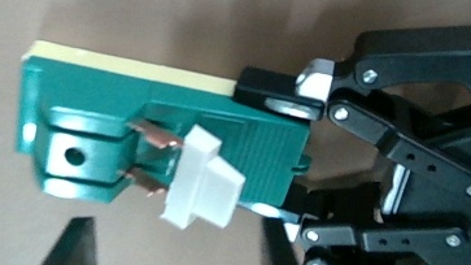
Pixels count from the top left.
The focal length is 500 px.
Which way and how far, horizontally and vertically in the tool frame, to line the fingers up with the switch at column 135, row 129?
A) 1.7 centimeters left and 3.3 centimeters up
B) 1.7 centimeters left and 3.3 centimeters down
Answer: A
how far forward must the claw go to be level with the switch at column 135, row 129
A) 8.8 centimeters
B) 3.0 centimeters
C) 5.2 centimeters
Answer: B
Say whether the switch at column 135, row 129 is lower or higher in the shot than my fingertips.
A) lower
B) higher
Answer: B
